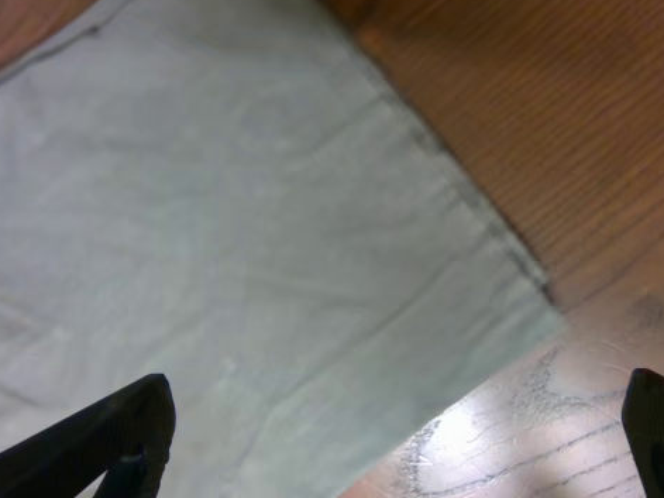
I need the approach-axis distance from the fingertips to the fabric located at (x=224, y=230). -> I'd say 155 millimetres.
Is the fabric located at (x=224, y=230) on the gripper's right or left side? -> From what I can see, left.
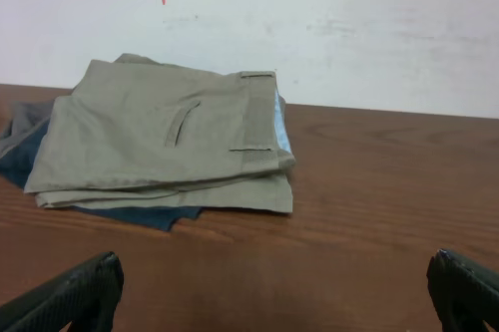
I need the approach-axis distance from the fingertips to the fabric located at (x=165, y=138). -> I'd say 247 millimetres.
Is the fabric located at (x=165, y=138) on the gripper's right or left side? -> From what I can see, left.
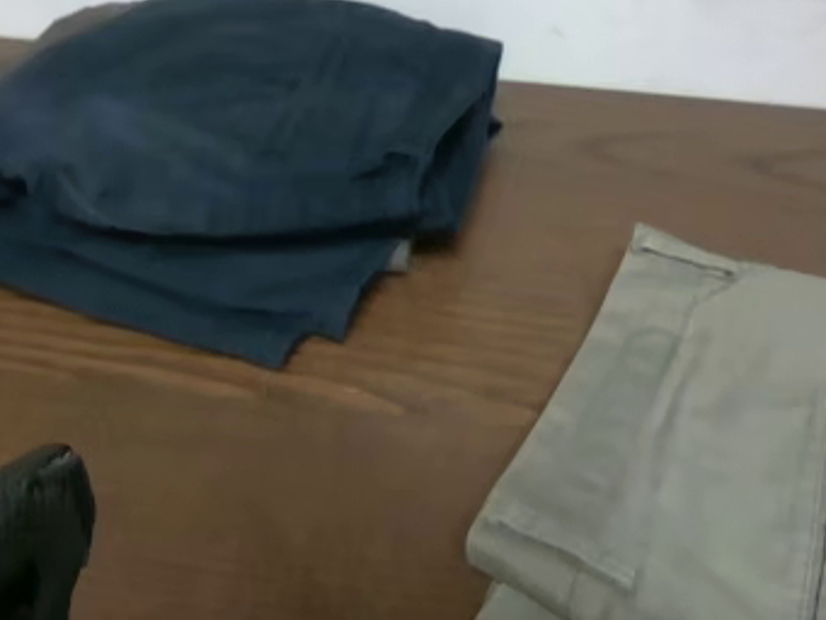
I need the approach-axis distance from the fingertips to the fabric located at (x=194, y=170). -> I'd say 286 millimetres.
Is the fabric located at (x=194, y=170) on the gripper's right or left side? -> From what I can see, left.
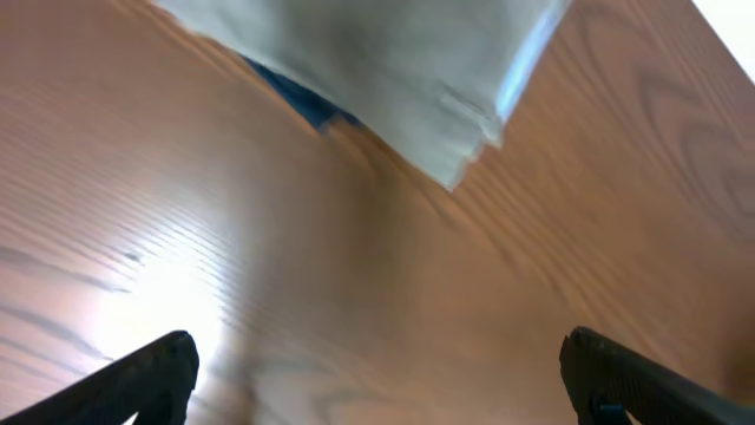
I need the approach-axis distance from the fingertips to the fabric located at (x=409, y=60). -> I'd say 223 millimetres.
Is the fabric located at (x=409, y=60) on the gripper's right or left side? -> From what I can see, right.
